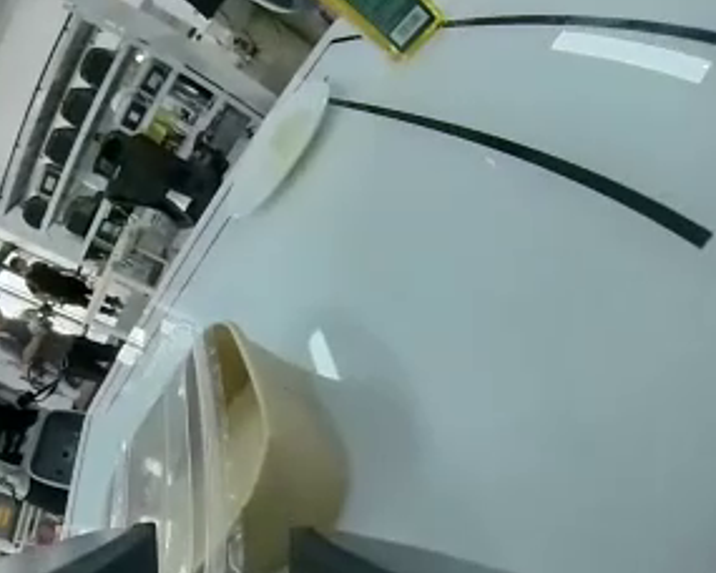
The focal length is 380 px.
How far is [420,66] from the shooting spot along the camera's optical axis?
0.783 feet

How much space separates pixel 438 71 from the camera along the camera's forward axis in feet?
0.730

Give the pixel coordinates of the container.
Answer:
[280,441]

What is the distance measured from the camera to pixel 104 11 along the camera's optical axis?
8.288ft

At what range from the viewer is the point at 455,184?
0.567 ft

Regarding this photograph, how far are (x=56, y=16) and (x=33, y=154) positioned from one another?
6752mm

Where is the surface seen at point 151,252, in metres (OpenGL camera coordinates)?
(-1.602, 0.314, -2.734)

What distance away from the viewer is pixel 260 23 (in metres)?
2.269

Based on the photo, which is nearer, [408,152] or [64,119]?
[408,152]

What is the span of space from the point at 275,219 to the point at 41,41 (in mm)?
10125

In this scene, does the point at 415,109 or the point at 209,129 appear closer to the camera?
the point at 415,109

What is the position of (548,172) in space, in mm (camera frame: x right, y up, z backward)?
(70, 42, -143)

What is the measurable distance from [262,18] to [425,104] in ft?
8.840

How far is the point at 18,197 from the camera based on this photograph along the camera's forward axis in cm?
270.4

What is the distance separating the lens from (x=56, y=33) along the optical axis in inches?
241.38

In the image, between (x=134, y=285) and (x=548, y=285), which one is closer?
(x=548, y=285)

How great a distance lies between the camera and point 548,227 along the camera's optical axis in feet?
0.445

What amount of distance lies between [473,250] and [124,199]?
2.614 m
